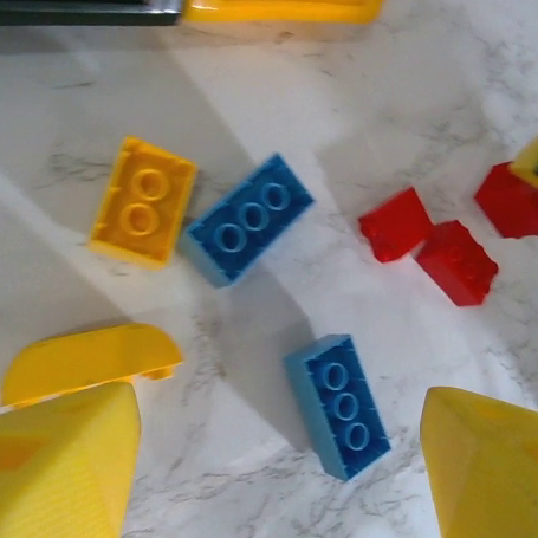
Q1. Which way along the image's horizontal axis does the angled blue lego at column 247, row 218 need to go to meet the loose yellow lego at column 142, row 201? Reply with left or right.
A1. Left

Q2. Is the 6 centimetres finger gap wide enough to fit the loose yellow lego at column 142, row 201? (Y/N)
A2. Y

